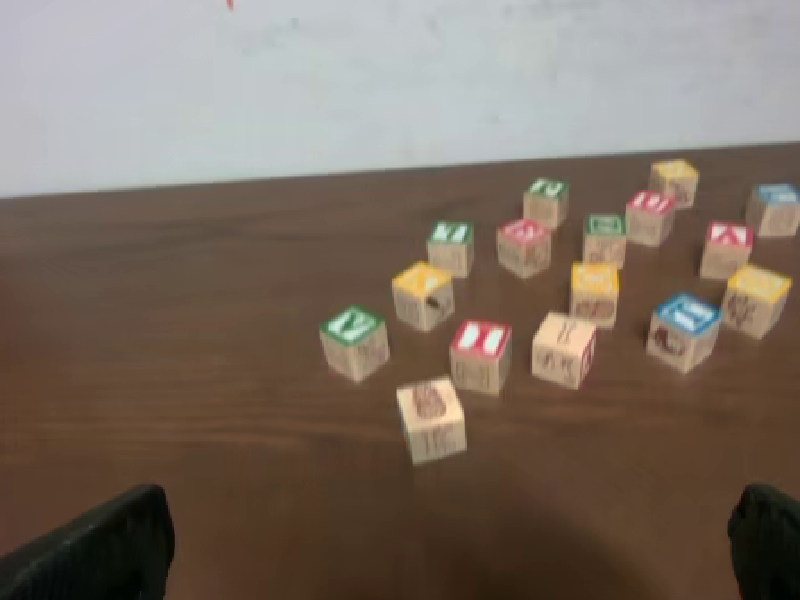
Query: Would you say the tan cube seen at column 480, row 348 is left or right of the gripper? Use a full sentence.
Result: In this image, the tan cube seen at column 480, row 348 sits on the gripper's right.
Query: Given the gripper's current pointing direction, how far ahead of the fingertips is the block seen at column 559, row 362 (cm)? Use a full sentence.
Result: To be level with the block seen at column 559, row 362, the gripper must still advance 21.8 centimeters.
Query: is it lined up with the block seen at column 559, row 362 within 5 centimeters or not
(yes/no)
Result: no
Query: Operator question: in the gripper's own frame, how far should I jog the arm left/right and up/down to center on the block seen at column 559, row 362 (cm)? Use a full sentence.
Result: In the gripper frame, pointing the fingers straight at the block seen at column 559, row 362 calls for a shift of 6.5 centimeters to the right and 10.1 centimeters down.
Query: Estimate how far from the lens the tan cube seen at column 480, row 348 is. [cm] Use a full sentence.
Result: From the viewpoint of this photo, the tan cube seen at column 480, row 348 is 33.4 centimeters away.
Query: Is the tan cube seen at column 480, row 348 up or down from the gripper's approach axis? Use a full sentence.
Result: To aim directly at the tan cube seen at column 480, row 348, the end effector must shift, in its own frame, down.
